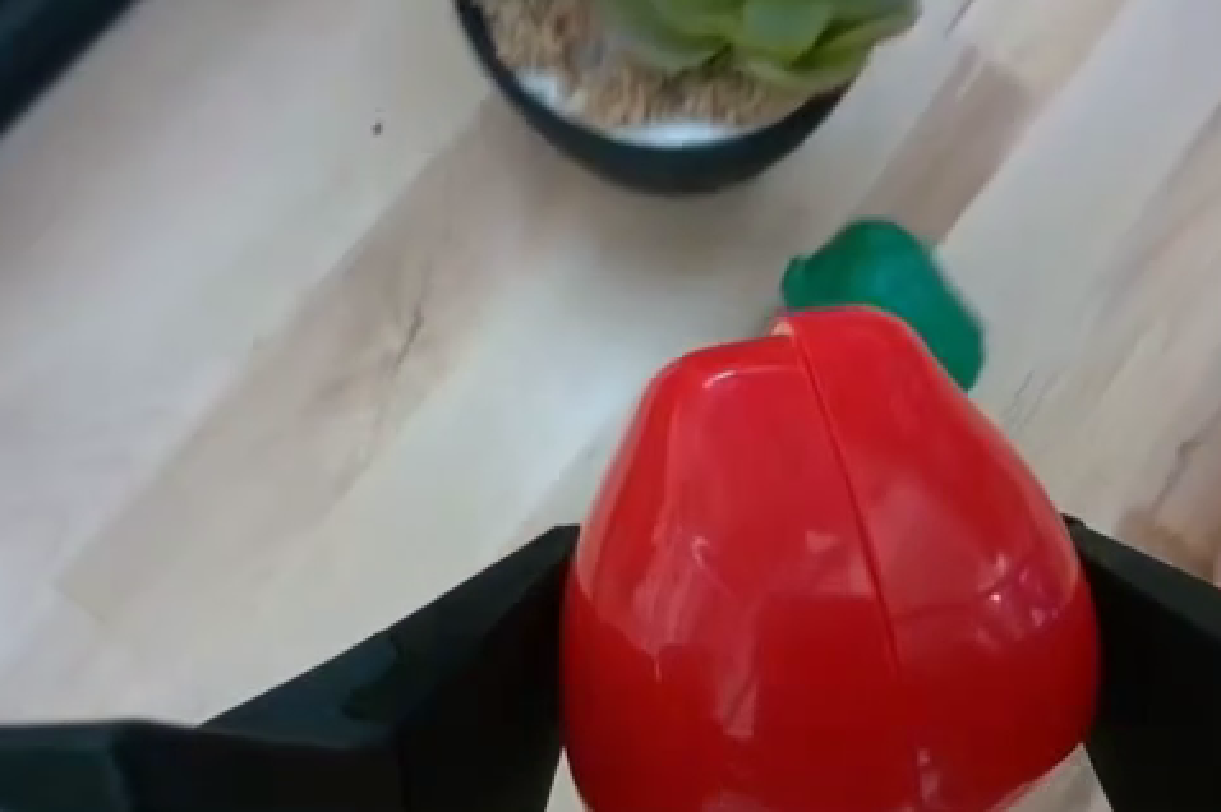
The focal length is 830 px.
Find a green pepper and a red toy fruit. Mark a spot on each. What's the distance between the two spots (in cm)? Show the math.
Green pepper: pixel (872, 269), depth ≈ 20.1 cm
Red toy fruit: pixel (834, 629), depth ≈ 7.3 cm
Gap across the image ≈ 6.0 cm
Depth gap = 20.1 − 7.3 = 12.8 cm
Total distance = √(gap across the image² + depth gap²) = √(6.0² + 12.8²) = 14.1 cm
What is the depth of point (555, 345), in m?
0.23
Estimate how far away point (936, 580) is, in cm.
7.4
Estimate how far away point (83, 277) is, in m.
0.23
